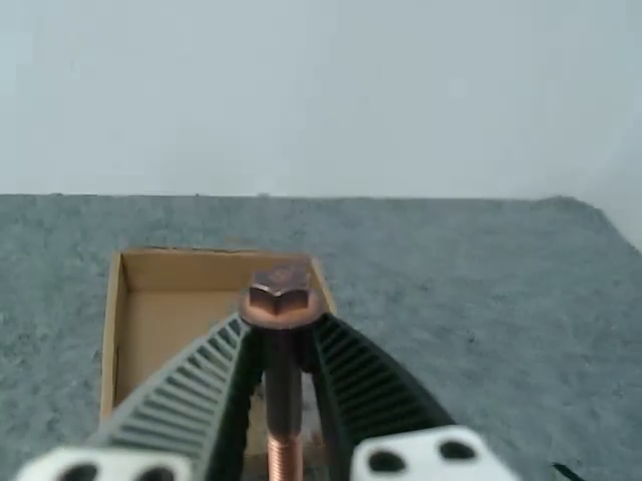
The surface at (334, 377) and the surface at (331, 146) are 15.8 inches apart.
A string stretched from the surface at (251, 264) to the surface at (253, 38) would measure 7.3 inches.
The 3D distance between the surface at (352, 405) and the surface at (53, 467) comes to 2.0 inches.
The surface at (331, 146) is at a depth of 18.7 inches.
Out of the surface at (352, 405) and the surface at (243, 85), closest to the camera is the surface at (352, 405).
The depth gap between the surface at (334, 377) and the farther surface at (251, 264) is 9.9 inches.
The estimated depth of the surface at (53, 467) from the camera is 2.8 inches.
